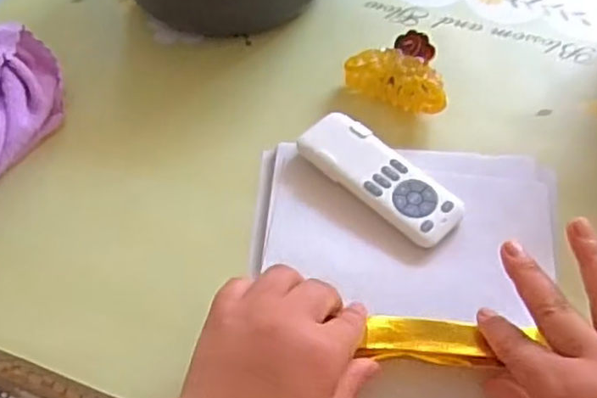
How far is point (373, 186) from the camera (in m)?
0.457
